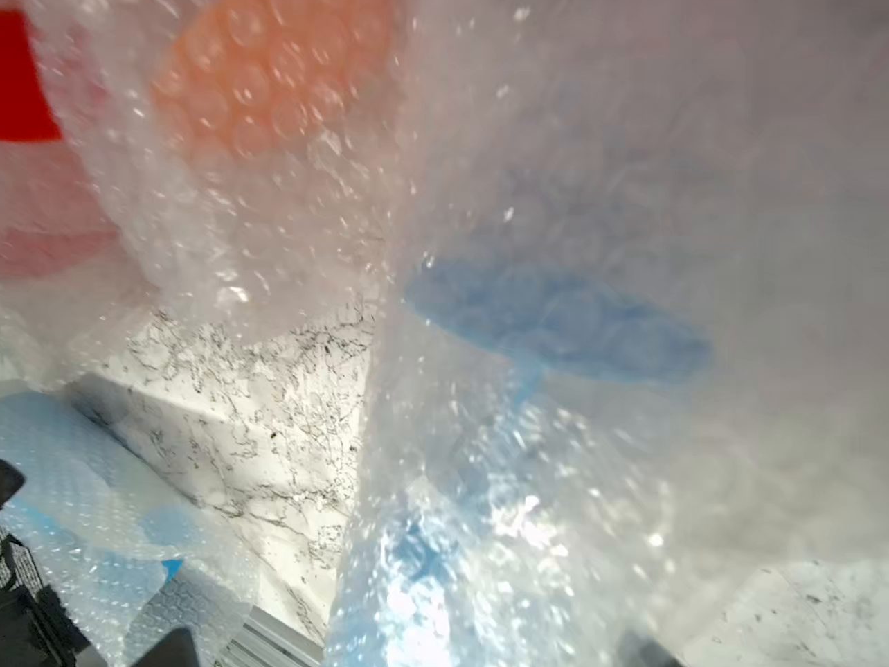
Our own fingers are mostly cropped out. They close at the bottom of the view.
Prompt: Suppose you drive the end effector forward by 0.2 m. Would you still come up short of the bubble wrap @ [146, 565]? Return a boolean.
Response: False

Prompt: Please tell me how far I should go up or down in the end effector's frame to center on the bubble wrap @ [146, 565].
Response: Down 10.4 cm.

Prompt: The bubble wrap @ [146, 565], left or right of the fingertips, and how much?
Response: Left 14.5 cm.

